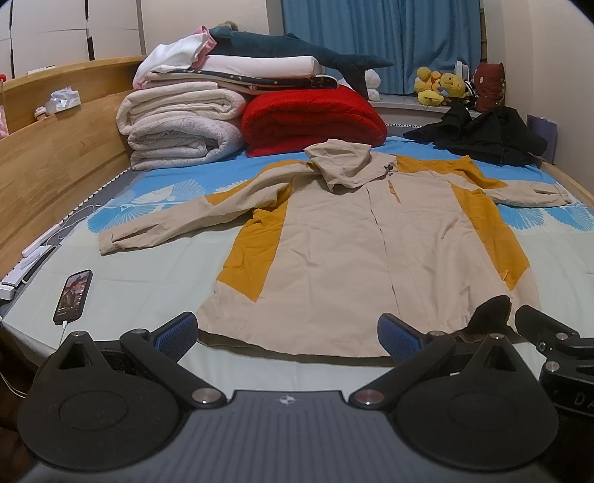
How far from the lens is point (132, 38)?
3.808 ft

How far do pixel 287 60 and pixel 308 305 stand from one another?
3.435 ft

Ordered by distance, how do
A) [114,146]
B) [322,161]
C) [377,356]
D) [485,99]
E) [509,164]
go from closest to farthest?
[377,356]
[322,161]
[509,164]
[114,146]
[485,99]

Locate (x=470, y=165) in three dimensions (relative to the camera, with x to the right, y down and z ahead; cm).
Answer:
(58.1, -27.0, 73.8)

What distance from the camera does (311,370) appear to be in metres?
0.33

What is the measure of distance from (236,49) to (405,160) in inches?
35.67

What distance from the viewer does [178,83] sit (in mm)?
1007

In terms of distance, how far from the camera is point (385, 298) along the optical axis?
1.321 ft

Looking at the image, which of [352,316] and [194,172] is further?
[194,172]

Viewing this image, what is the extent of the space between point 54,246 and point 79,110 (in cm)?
60.7

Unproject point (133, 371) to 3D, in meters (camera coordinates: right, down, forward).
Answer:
(-0.057, 0.044, 0.082)

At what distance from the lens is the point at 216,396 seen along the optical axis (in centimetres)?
6.0

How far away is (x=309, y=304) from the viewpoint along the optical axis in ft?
1.38

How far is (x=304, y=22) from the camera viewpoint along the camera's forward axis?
5.503ft

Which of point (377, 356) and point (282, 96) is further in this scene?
point (282, 96)

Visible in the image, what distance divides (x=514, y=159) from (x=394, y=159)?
26.61 inches

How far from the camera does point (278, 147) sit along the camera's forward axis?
1.09 metres

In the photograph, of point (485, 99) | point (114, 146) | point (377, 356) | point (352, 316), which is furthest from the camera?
point (485, 99)

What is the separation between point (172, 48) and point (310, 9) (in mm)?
1343

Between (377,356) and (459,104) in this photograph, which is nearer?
(377,356)

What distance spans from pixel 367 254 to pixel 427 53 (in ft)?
7.47

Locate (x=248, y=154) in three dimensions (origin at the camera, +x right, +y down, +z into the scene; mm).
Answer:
(-176, -396, 1119)

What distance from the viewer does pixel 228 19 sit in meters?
1.19
